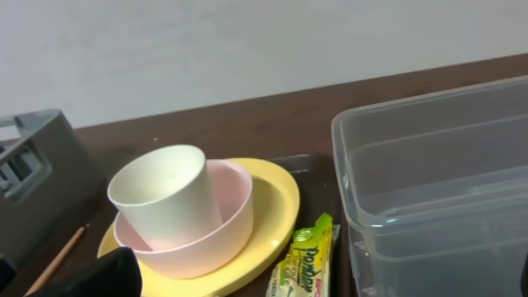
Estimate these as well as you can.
width of the white cup at (165, 225) ... 6 cm.
measured distance the bowl at (184, 261) to the white cup at (165, 225) ... 3 cm.
